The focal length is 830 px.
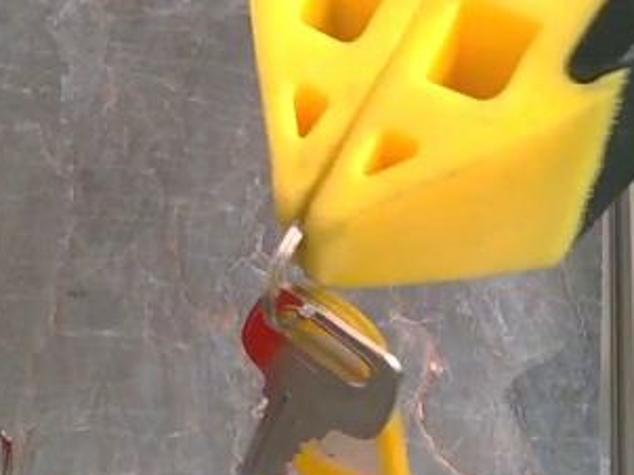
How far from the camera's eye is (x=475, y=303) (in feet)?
1.271

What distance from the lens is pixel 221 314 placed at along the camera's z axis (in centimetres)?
34.8

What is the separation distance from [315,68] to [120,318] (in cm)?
25.2

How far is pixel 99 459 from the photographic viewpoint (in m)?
0.291

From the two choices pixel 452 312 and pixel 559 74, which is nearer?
pixel 559 74

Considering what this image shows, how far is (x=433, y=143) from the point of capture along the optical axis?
0.315 ft

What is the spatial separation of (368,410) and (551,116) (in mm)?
43

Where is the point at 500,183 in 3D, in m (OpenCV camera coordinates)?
(0.021, -0.006, 0.098)

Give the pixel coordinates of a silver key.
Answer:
(311,406)

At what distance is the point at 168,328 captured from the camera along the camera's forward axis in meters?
0.337

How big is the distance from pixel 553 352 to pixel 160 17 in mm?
280

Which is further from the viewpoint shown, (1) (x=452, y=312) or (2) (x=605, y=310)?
(2) (x=605, y=310)

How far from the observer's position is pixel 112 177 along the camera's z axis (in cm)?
38.7

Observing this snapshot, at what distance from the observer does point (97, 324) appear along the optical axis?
12.99 inches

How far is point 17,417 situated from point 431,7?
0.812 feet

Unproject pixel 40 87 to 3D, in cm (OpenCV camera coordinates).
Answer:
(-13.9, -7.5, 41.7)

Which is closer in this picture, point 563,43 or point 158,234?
point 563,43

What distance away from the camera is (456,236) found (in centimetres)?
10.4
